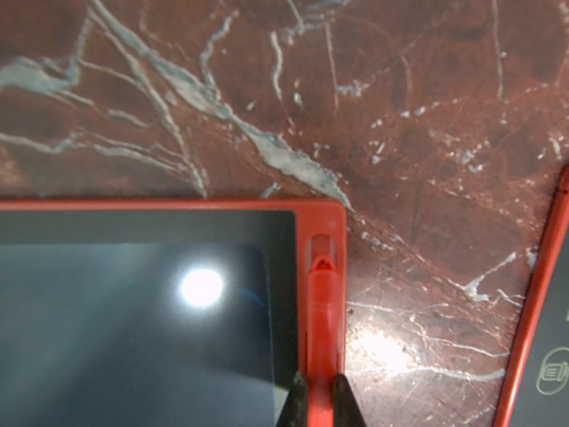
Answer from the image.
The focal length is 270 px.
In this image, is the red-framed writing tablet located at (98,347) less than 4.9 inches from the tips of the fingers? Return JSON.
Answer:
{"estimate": true}
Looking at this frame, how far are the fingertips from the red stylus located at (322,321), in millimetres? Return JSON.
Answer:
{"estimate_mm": 25}
